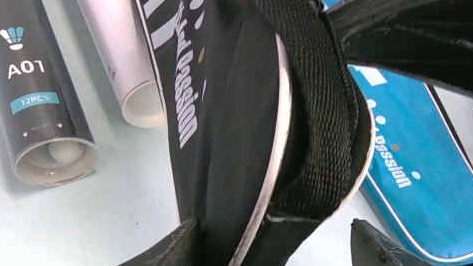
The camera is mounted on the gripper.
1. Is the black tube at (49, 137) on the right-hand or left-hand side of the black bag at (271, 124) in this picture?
left
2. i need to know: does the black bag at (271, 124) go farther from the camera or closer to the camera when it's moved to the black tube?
farther
